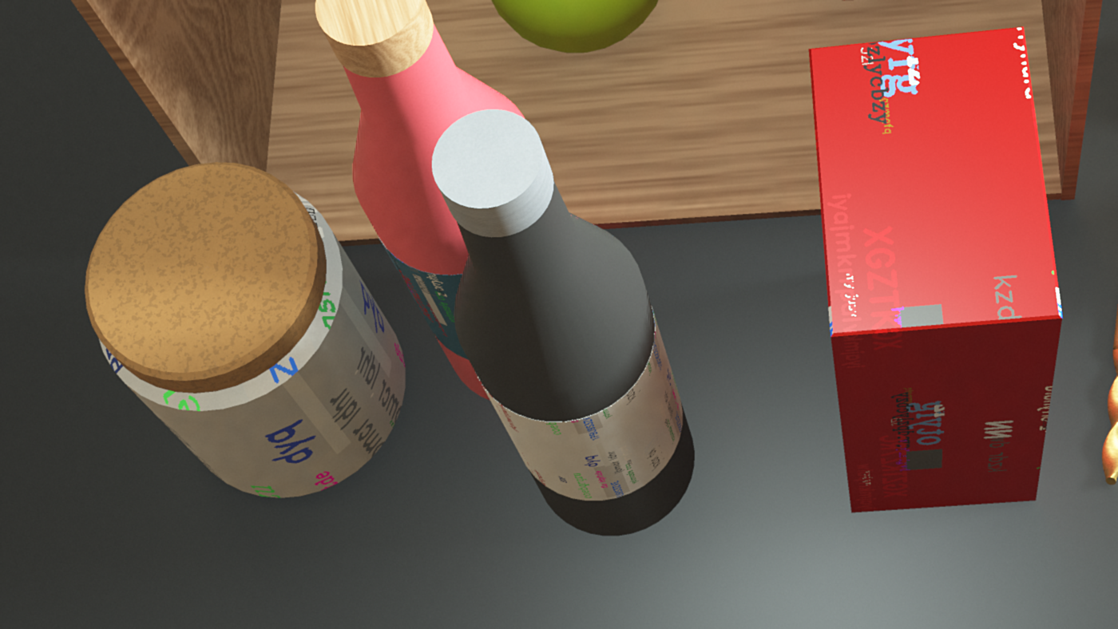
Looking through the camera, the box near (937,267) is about 55.9 cm away.
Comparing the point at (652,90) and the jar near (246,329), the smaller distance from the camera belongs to the jar near (246,329).
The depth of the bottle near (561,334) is 56.9 cm.
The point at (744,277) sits 74.4 cm from the camera.
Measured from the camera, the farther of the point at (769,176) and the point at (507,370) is the point at (769,176).
